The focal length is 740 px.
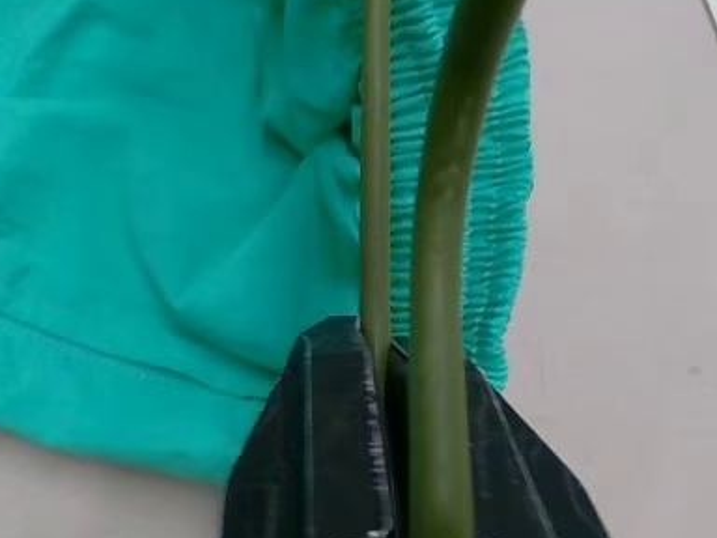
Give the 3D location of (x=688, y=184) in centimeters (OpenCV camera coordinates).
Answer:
(12.6, -3.2, 28.8)

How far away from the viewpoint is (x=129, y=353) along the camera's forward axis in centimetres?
17.6

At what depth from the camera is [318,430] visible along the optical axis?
6.8cm

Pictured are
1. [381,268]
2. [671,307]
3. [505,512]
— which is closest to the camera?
[505,512]

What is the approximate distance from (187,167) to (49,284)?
0.157ft

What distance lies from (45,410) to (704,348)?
0.734 ft

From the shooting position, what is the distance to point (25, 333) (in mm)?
173

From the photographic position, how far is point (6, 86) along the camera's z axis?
19.1 centimetres

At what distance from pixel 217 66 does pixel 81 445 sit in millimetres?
111

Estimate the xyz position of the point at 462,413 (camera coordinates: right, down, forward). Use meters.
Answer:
(0.010, 0.013, 0.069)

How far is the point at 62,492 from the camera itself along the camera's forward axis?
175mm

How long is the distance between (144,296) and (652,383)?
0.578 feet

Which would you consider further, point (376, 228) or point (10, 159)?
point (10, 159)

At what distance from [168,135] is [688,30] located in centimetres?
22.2

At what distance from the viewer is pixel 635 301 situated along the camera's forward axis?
0.264 meters

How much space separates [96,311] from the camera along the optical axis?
0.177 m

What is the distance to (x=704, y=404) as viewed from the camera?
0.266m

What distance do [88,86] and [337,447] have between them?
0.164 meters

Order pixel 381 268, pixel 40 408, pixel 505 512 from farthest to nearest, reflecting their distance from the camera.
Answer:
pixel 40 408, pixel 381 268, pixel 505 512

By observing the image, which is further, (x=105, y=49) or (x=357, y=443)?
(x=105, y=49)

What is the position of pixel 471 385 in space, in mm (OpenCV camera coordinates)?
(11, 12, 74)

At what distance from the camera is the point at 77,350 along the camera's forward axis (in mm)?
174

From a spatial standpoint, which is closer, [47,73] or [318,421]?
[318,421]
